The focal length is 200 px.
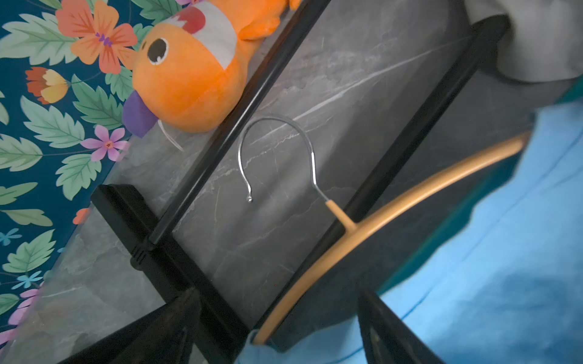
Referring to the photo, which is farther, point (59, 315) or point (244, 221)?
point (59, 315)

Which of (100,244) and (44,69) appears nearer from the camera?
(44,69)

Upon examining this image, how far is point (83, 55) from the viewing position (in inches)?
9.78

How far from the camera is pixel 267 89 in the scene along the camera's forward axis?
236 mm

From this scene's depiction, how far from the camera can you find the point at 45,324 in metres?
0.314

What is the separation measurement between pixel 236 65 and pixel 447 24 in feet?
0.719

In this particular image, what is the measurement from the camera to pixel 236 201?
250mm

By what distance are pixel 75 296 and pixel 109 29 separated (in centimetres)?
35.7

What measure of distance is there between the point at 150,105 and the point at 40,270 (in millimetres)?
358

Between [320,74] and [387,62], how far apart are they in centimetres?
7.2

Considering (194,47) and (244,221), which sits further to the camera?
(244,221)

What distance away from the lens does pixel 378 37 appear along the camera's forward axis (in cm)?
22.8

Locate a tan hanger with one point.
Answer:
(410, 195)

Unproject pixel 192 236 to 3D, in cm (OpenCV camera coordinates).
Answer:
(-11.4, 6.3, 26.2)

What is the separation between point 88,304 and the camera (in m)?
0.295

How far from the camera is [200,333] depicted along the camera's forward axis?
8.20 inches

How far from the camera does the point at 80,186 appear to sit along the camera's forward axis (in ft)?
1.039

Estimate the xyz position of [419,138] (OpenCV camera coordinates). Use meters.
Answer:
(0.118, -0.036, 0.174)
